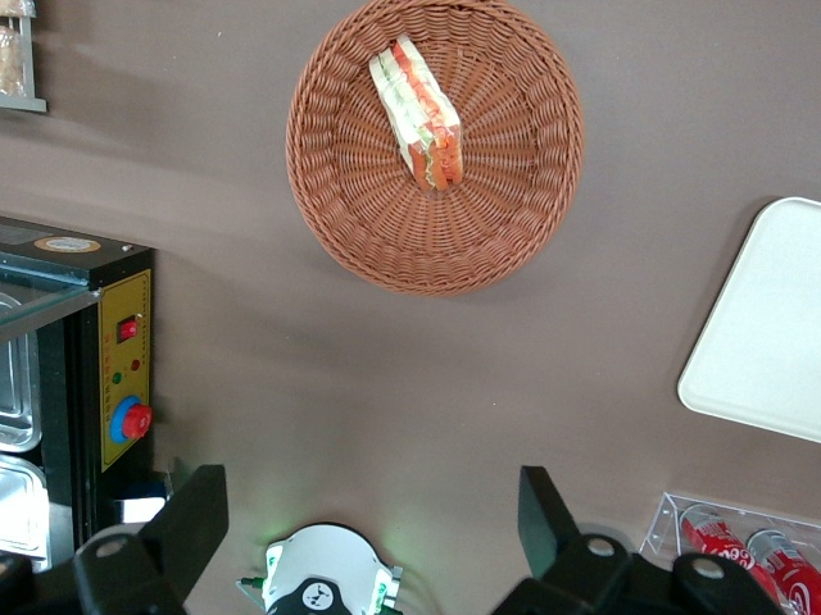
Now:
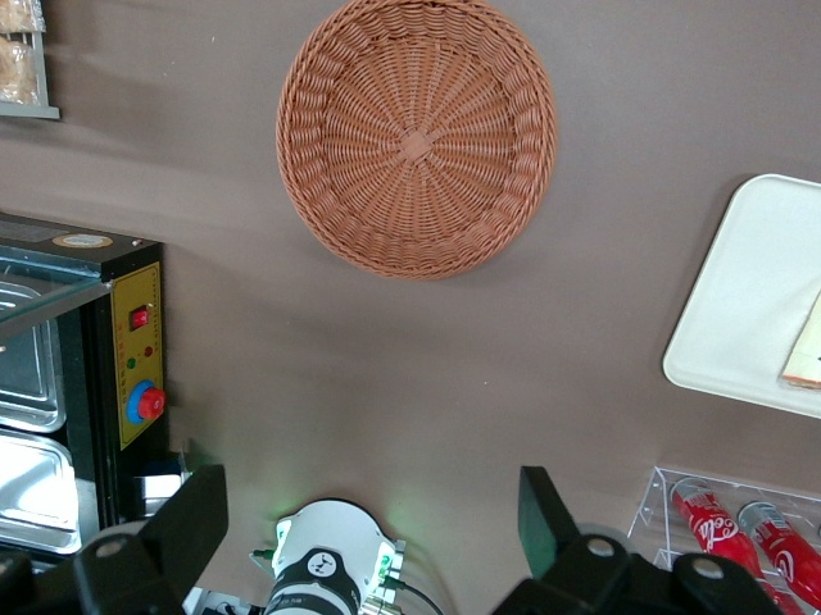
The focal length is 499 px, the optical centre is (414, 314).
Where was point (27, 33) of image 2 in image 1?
[14, 18]
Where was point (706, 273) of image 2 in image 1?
[725, 296]
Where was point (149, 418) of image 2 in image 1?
[133, 437]
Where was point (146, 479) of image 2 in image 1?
[128, 503]
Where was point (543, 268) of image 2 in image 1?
[559, 286]
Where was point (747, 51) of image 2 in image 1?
[776, 72]
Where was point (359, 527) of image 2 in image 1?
[356, 554]
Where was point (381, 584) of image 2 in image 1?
[377, 614]
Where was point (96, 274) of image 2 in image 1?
[84, 282]
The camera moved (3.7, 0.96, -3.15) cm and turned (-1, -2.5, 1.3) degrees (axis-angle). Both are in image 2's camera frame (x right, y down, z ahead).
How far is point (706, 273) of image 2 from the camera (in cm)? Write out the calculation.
Match in image 1: (725, 296)
Lens distortion: small
Corrected for the turn = (725, 296) rotated by (1, 2.5, -1.3) degrees = (756, 279)
Parallax in x = 756 - 706 = 50 px
Pixels from centre = 756 - 414 = 342 px
Depth = (focal length · move right - pixels from centre · move ahead) / parallax = (499 · 3.7 - 342 · (-3.15)) / 50 = (1846.3 - (-1077.3)) / 50 = 2923.6 / 50 = 58.5 cm
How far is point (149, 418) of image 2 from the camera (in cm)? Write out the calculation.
Match in image 1: (133, 437)
Lens distortion: small
Corrected for the turn = (133, 437) rotated by (1, 2.5, -1.3) degrees = (165, 431)
Parallax in x = 165 - 149 = 16 px
Pixels from centre = 165 - 414 = -249 px
Depth = (focal length · move right - pixels from centre · move ahead) / parallax = (499 · 3.7 - (-249) · (-3.15)) / 16 = (1846.3 - 784.35) / 16 = 1061.95 / 16 = 66.4 cm
